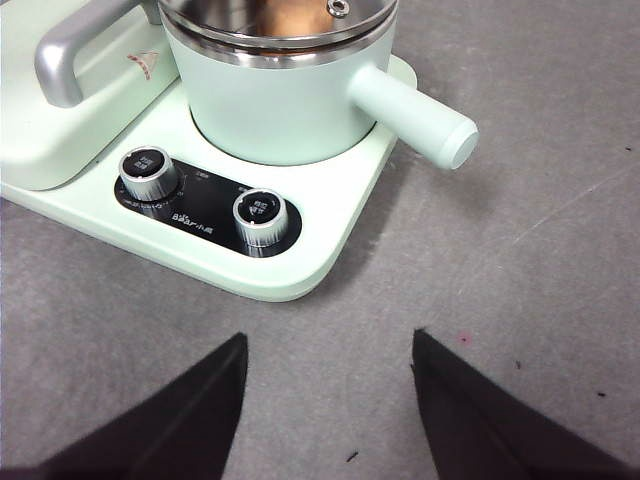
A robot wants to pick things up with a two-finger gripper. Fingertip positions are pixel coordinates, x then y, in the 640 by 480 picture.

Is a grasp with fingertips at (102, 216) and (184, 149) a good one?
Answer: No

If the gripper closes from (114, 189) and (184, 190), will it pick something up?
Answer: Yes

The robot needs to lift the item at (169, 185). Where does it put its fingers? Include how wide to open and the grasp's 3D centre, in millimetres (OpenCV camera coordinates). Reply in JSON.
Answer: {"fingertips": [[142, 143], [149, 223]], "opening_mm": 73, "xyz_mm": [-123, -39, 306]}

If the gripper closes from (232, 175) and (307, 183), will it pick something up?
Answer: No

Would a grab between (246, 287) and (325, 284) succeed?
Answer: No

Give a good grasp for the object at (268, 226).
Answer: [[219, 229], [303, 216]]

